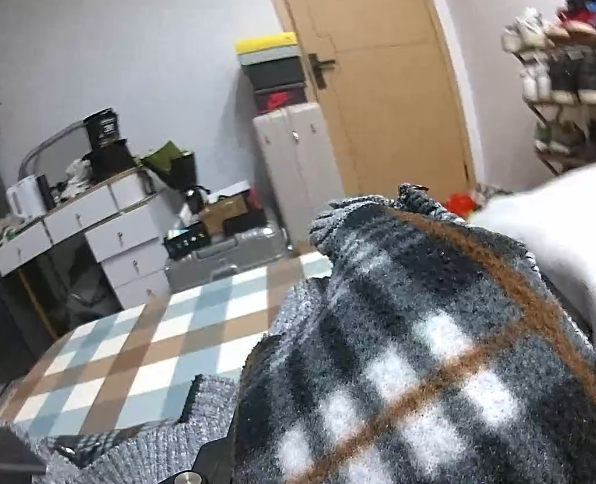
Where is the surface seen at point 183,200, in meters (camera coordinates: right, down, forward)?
(-0.538, -0.210, 1.658)

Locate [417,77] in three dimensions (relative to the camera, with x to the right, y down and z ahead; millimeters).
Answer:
(652, -960, 1820)

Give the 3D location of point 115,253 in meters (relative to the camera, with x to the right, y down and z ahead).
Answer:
(-0.803, 0.022, 1.460)

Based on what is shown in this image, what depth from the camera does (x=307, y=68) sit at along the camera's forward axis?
1759 mm

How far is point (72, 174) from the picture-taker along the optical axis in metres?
1.498

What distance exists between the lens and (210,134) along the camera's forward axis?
181.7 cm

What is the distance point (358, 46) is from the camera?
5.716 ft

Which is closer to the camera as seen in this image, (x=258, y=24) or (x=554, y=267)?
(x=554, y=267)

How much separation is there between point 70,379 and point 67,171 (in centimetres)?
145.5

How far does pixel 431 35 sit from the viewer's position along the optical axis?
1742mm

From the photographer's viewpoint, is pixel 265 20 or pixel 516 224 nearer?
pixel 516 224

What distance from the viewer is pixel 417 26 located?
1.721 metres

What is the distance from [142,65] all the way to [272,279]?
5.499 ft

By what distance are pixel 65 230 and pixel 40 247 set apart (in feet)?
0.519

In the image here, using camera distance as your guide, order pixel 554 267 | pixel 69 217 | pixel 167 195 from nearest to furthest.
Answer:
pixel 554 267 < pixel 69 217 < pixel 167 195

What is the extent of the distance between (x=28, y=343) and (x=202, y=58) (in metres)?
1.761

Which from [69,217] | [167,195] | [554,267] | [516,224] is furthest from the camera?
[167,195]

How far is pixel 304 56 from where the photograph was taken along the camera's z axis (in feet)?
5.706

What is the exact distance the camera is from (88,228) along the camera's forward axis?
1.420 metres

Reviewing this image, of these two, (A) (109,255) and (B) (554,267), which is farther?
(A) (109,255)

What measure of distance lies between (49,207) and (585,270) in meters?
1.807

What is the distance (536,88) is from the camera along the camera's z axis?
3.181 feet

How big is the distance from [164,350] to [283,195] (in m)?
1.073
